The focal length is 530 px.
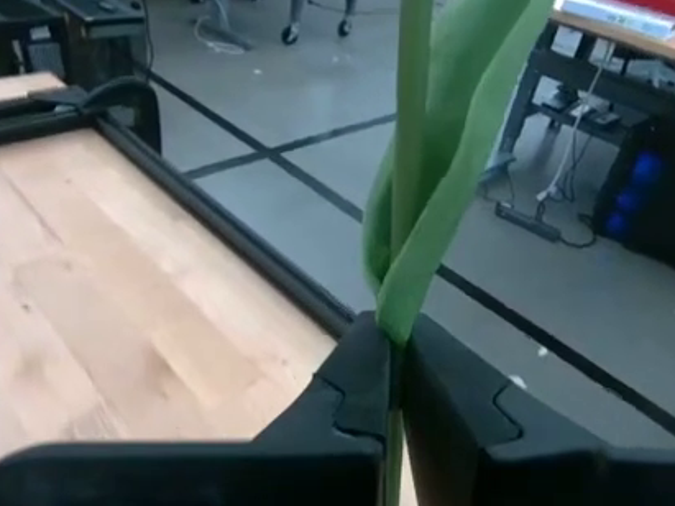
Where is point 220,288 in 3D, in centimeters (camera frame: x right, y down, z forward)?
(-9.9, 3.0, 45.6)

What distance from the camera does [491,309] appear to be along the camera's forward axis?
177.4cm

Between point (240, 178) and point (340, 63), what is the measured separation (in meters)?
1.621

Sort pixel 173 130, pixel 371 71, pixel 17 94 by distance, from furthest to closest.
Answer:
1. pixel 371 71
2. pixel 173 130
3. pixel 17 94

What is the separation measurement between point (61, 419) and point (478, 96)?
350 millimetres

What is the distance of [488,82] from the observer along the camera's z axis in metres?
0.086

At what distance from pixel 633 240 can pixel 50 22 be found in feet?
7.885

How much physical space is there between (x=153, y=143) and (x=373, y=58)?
319.7 cm

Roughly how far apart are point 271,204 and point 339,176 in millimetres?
382

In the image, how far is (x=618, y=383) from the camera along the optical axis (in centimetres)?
158.2

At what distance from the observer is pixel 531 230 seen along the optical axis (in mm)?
2180

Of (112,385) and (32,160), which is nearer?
(112,385)

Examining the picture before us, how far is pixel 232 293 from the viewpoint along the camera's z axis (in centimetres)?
45.2

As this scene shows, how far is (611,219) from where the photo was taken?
86.21 inches

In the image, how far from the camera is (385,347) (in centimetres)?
8.7

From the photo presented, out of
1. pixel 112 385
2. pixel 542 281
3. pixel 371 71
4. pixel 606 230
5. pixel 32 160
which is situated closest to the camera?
pixel 112 385

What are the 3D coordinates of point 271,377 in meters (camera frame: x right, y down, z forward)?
(-0.048, 0.090, 0.391)

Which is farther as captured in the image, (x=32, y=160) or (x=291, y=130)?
(x=291, y=130)

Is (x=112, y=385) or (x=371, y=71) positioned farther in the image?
(x=371, y=71)

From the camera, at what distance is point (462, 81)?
0.293ft

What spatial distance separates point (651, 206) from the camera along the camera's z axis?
2.076m

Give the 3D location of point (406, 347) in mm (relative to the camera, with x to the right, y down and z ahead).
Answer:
(12, 16, 90)

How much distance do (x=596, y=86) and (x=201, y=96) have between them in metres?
1.906
